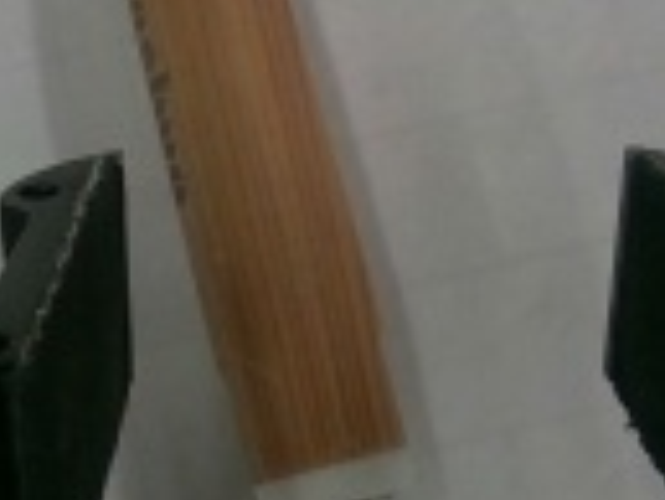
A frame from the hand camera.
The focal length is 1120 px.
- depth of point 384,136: 14.3 centimetres
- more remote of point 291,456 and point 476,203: point 476,203
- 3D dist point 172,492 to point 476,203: 5.1 centimetres
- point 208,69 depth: 12.2 centimetres
